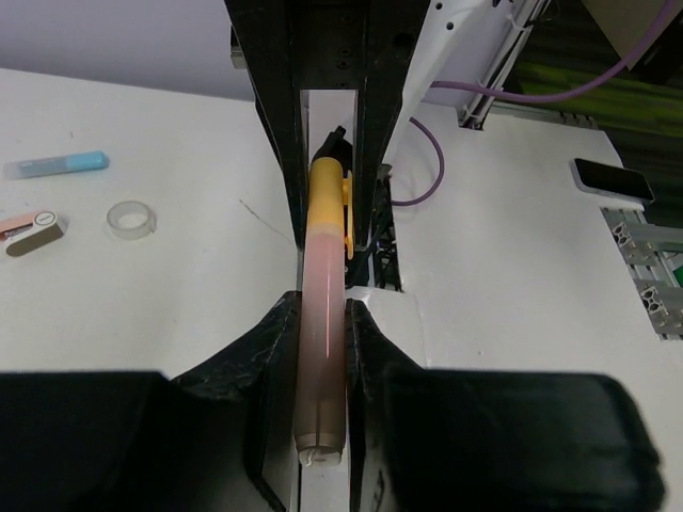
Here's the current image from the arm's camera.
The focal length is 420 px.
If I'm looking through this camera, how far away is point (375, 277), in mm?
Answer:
565 mm
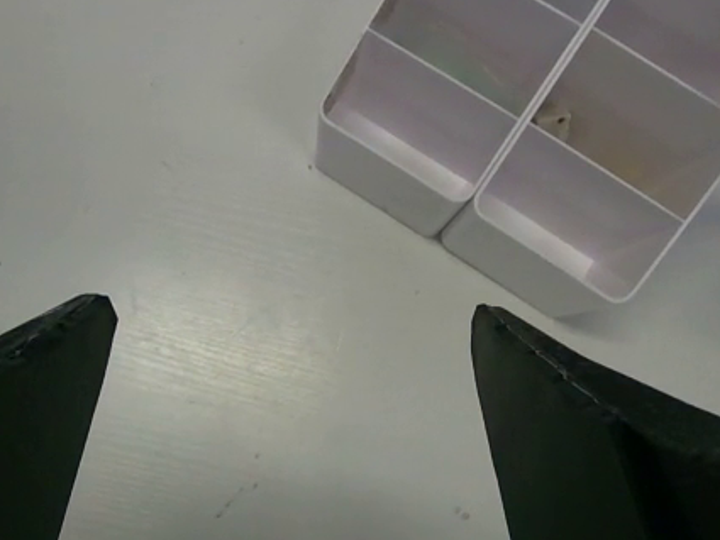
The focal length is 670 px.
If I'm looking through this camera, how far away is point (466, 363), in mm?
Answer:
399 mm
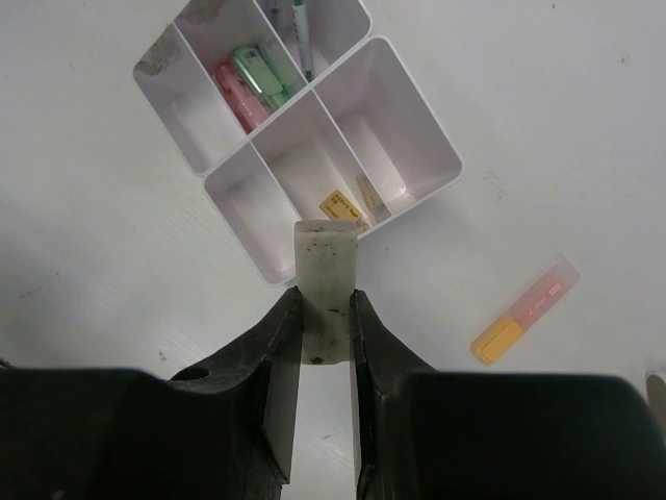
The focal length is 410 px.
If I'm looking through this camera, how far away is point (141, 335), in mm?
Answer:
361 mm
